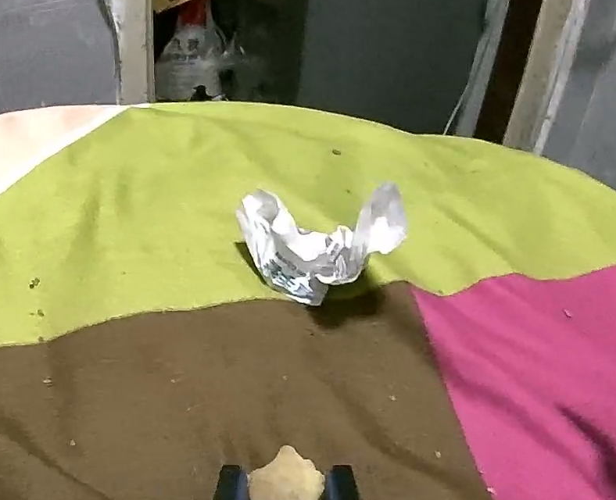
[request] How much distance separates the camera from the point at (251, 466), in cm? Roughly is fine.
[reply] 11
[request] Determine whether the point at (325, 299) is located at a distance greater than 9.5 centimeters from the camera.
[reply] Yes.
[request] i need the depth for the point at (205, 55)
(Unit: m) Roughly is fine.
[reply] 1.42
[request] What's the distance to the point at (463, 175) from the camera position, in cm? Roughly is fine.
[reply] 25
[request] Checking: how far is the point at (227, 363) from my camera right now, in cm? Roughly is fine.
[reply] 14
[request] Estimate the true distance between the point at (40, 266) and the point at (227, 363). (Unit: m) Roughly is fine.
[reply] 0.09
